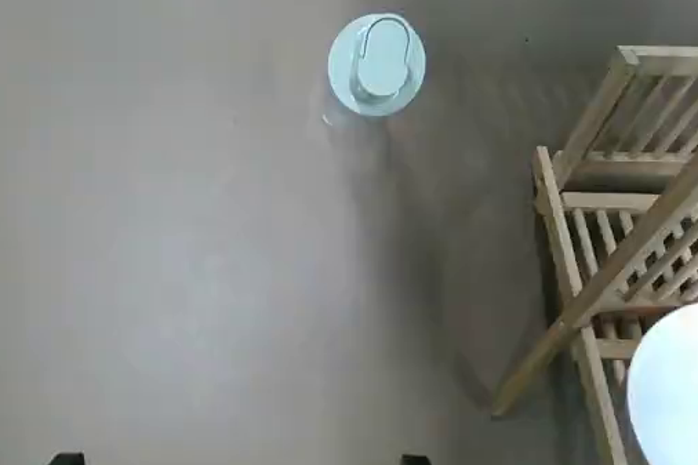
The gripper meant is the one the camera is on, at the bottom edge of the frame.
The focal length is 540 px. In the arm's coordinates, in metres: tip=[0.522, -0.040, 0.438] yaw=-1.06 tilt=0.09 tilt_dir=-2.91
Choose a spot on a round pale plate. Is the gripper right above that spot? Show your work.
Round pale plate: at (672, 366)
Going straight down, the gripper lands at: (283, 249)
Error right in the picture ≈ 0.315 m
Error up in the picture ≈ -0.070 m
Picture right, in the arm's axes = (cos(yaw), sin(yaw)) = (cos(-1.06), sin(-1.06)) = (0.489, -0.872)
Picture up, in the arm's axes = (-sin(yaw), cos(yaw)) = (0.872, 0.489)
Move = error right × picture right + error up × picture up = 0.315 × (0.489, -0.872) + (-0.070) × (0.872, 0.489) = (0.093, -0.309) m
New position = tip + move = (0.522, -0.040) + (0.093, -0.309) = (0.615, -0.349) m
Distance to move = √(0.093² + (-0.309)²) = 0.323 m
Lined up (within 0.02 m)? 0.323 ≥ 0.02, so no
